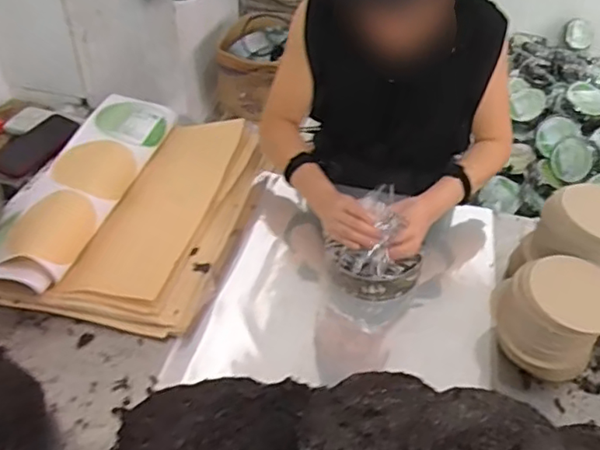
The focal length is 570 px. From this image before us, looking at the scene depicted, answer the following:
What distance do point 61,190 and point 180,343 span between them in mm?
329

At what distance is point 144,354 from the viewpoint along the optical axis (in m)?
0.878

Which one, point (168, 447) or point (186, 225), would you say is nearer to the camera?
point (168, 447)

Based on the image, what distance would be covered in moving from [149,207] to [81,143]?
169mm

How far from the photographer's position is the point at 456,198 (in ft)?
3.214

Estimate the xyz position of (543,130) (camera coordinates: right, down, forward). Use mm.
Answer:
(815, -314, 1823)

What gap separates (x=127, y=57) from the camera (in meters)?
1.337

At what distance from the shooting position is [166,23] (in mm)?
1450

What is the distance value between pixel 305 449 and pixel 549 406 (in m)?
0.392

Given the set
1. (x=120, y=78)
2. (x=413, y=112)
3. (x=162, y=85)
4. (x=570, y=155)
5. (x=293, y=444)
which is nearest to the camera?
(x=293, y=444)

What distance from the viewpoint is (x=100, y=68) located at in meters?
1.242

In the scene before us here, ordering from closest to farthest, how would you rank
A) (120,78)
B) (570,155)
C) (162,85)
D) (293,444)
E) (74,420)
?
(293,444)
(74,420)
(120,78)
(162,85)
(570,155)

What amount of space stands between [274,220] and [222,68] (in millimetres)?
1019

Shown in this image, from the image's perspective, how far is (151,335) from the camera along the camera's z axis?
0.894 meters

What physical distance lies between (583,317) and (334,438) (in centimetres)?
36.6

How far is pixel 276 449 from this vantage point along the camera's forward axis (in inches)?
27.03

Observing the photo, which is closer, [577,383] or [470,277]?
[577,383]

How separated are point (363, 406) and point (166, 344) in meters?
0.330

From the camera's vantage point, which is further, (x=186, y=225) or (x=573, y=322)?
(x=186, y=225)

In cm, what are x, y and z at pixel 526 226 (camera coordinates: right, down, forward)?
(44.0, 0.3, 107.1)

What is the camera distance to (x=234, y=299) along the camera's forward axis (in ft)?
3.119

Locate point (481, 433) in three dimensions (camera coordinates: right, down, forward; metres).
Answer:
(0.209, 0.239, 0.653)

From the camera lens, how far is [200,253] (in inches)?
38.96
